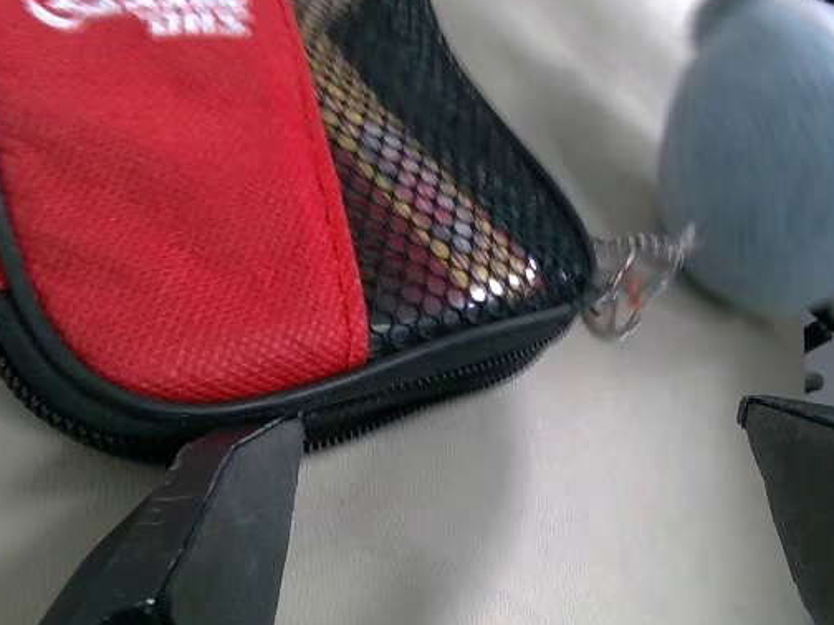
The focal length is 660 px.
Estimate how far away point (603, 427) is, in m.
0.172
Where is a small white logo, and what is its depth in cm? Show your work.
Position in the image: (204, 4)
Edge pixels: (23, 4), (249, 4)
Size in the image = 249 - 23 = 226 px
True size ≈ 4.2 cm
Distance from the camera = focal length × true size / size in the image = 660 × 4.2 / 226 = 12.3 cm
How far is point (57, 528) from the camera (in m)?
0.095
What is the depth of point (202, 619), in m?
0.064
